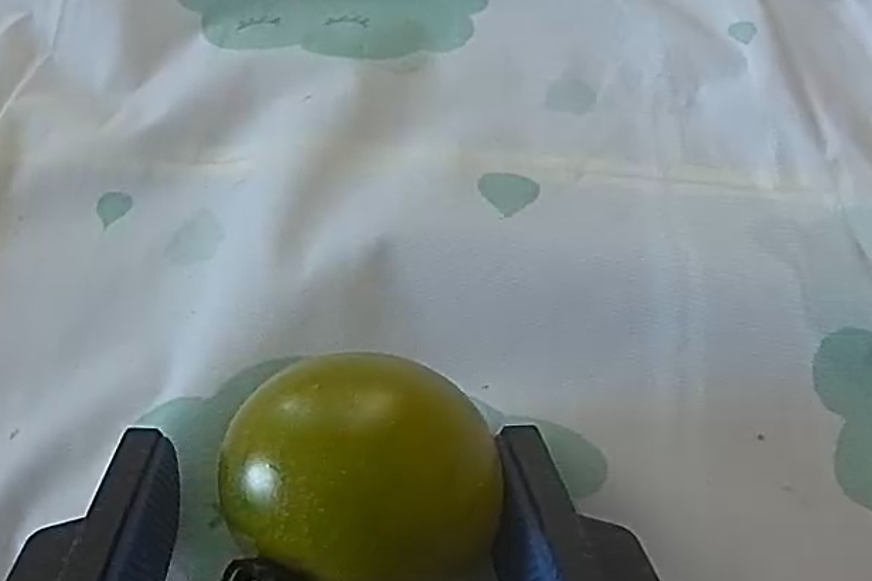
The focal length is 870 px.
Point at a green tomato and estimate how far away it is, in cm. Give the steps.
Pixel: (357, 464)
Endpoints: (218, 492), (501, 492)
Span in pixels = 501 - 218 = 283 px
True span ≈ 3.5 cm
Depth = focal length × true span / span in pixels = 870 × 3.5 / 283 = 10.8 cm
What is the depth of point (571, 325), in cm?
14.3
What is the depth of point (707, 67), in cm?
18.2
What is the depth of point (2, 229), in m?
0.17
